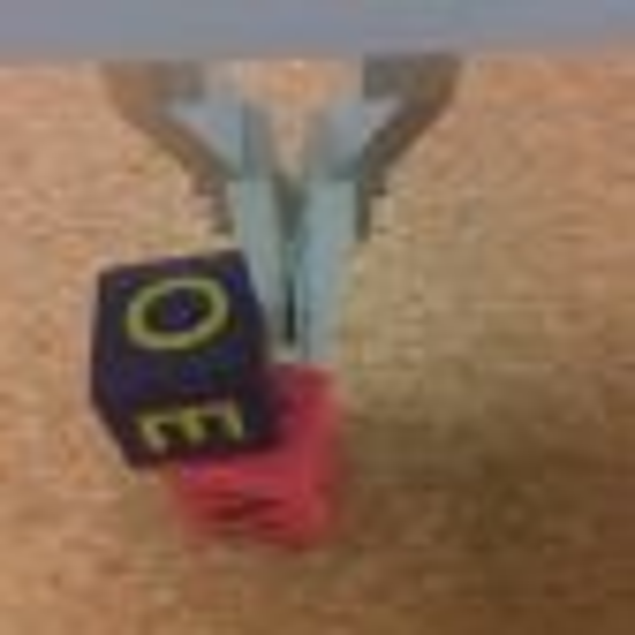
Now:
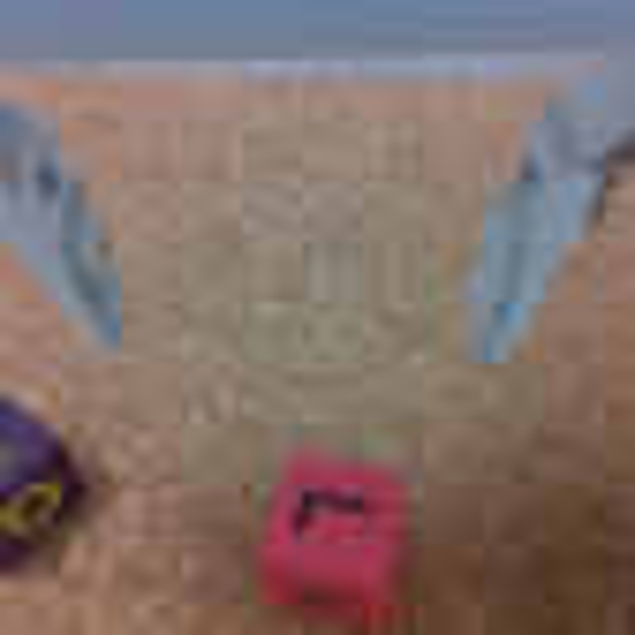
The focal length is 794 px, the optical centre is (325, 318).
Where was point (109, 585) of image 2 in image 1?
[15, 518]
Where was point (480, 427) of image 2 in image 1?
[427, 331]
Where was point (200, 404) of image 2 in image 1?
hidden
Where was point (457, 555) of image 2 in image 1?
[402, 463]
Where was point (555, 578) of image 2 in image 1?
[511, 480]
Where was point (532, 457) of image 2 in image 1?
[485, 358]
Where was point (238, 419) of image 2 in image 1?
hidden
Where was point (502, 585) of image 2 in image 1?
[453, 491]
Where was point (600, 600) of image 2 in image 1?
[561, 500]
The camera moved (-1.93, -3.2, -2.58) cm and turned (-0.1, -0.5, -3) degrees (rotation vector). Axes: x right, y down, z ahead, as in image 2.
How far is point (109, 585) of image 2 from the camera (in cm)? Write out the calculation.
Match in image 1: (15, 518)
Lens distortion: small
Corrected for the turn = (15, 518) rotated by (0.1, 0.5, 3) degrees = (13, 500)
Parallax in x = 13 − 109 = -96 px
Pixels from centre = 13 − 325 = -312 px
Depth = (focal length × move right − pixels from centre × move ahead) ÷ parallax = (794 × (-1.93) − (-312) × (-2.58)) ÷ (-96) = (-1532.42 − 804.96) ÷ (-96) = -2337.38 ÷ (-96) = 24.3 cm
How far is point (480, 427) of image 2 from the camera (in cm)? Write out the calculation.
Match in image 1: (427, 331)
Lens distortion: small
Corrected for the turn = (427, 331) rotated by (0.1, 0.5, 3) degrees = (433, 335)
Parallax in y = 335 − 427 = -92 px
Pixels from centre = 335 − 318 = 17 px
Depth = (focal length × move down − pixels from centre × move ahead) ÷ parallax = (794 × (-3.2) − 17 × (-2.58)) ÷ (-92) = (-2540.8 − (-43.86)) ÷ (-92) = -2496.94 ÷ (-92) = 27.1 cm
